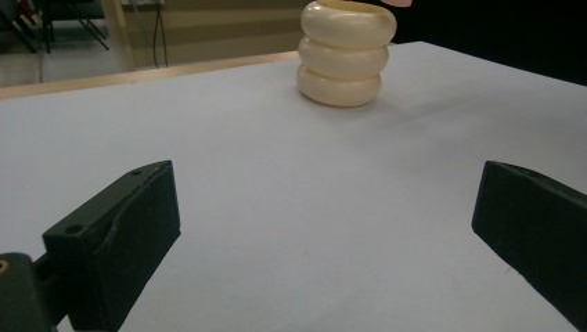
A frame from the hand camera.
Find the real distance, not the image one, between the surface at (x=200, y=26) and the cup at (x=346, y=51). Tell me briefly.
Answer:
Straight line: 1318 mm.
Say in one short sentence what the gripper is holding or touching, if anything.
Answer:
The gripper's jaws are open and don't appear to be holding anything.
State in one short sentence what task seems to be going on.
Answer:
The open gripper may be about to pick up the cream ringed object, though the exact task isn't clear.
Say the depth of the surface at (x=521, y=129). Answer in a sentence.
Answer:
It's roughly 335 mm from the lens.
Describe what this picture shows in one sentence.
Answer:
A cream-coloured, ringed, cup-like object stands near the far edge of a white table, with two dark gripper jaws in the foreground and part of a room visible behind.
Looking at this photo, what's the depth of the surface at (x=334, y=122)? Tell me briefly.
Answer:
Maybe 314 mm.
